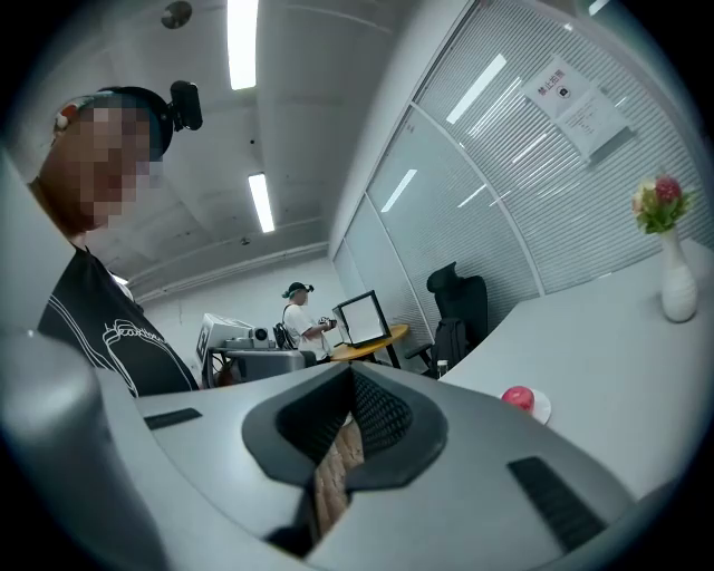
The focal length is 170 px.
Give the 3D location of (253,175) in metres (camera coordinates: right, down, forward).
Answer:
(-1.159, -1.210, 1.556)

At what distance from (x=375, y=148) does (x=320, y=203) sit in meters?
2.233

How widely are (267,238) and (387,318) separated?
3.282m

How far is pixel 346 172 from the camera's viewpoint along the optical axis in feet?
7.006

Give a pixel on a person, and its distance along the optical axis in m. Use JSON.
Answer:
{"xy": [298, 320], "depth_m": 1.608}

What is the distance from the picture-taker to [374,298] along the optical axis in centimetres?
156.4

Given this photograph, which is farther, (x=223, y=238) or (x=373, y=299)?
(x=223, y=238)

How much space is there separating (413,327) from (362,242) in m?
1.362

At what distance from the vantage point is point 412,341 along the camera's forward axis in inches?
77.59

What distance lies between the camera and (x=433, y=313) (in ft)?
5.063

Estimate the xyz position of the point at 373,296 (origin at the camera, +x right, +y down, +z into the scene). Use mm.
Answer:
(163, 133, 1571)

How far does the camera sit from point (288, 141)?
6.443 feet

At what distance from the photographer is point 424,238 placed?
1394 millimetres

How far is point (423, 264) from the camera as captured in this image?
59.07 inches

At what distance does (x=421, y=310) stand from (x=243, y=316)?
3427mm

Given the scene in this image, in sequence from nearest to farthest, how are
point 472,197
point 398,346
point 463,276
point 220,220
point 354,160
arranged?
point 472,197, point 463,276, point 354,160, point 398,346, point 220,220

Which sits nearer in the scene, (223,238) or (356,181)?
(356,181)

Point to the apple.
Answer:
[515,396]

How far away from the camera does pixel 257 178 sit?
63.19 inches
